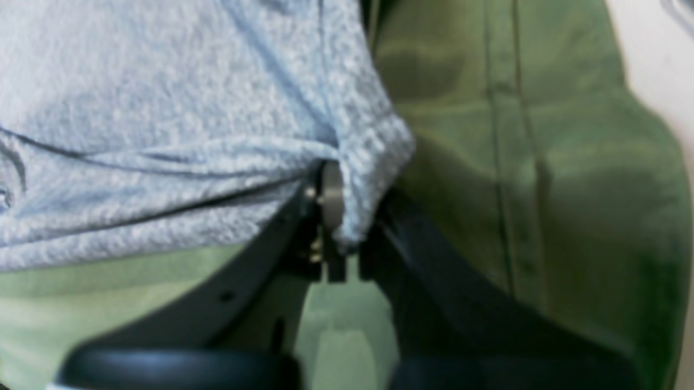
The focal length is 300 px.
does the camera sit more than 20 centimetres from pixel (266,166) no
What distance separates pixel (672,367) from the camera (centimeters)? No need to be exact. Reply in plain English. Along the camera's viewing axis, pixel (672,367) is 11 centimetres out.
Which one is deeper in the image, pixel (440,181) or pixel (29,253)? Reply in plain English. Depth comparison of pixel (29,253) and pixel (440,181): the farther is pixel (29,253).
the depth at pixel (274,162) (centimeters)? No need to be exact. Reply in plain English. Along the camera's viewing axis, pixel (274,162) is 13 centimetres out.
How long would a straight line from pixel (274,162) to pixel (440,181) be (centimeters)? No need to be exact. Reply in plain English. Going straight from pixel (274,162) to pixel (440,181) covers 8 centimetres.
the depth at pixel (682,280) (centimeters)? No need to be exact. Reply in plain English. Looking through the camera, pixel (682,280) is about 12 centimetres away.
